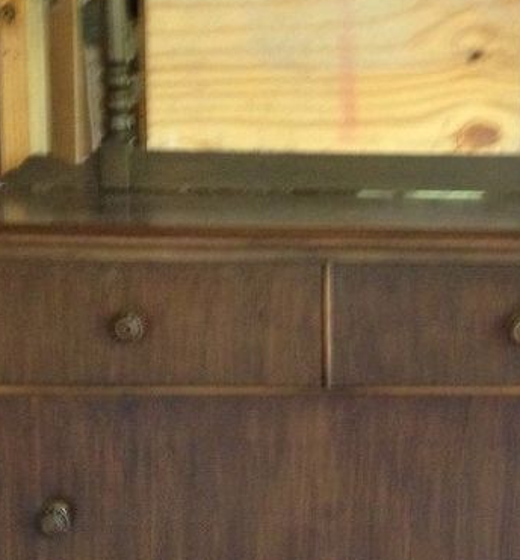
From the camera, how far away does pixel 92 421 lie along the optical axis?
1.48 meters

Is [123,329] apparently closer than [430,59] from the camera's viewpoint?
Yes

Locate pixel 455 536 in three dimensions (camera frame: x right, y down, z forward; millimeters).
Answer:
(240, 315, 1490)

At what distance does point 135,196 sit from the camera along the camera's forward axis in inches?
71.6

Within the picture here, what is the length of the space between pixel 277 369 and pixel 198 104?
1.81 feet

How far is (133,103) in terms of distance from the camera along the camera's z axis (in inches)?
73.6

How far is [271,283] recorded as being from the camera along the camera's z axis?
4.76ft

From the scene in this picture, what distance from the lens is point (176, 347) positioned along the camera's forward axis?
146 centimetres

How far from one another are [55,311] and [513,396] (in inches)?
21.9

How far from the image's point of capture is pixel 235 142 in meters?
1.86

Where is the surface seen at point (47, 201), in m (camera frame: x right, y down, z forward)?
(-0.31, -0.11, 1.79)

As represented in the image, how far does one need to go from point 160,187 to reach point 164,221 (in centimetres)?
35

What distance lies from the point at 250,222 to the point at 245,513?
1.16 feet

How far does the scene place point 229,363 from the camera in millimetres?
1462

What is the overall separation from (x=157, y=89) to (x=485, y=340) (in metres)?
0.68

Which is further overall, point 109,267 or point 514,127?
point 514,127

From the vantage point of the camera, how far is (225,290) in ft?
4.77

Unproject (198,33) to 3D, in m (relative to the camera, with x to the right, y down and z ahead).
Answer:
(-0.09, -0.37, 1.85)

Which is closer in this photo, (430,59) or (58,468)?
(58,468)

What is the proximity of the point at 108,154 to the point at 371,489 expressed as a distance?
67 centimetres

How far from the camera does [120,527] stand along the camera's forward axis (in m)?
1.50
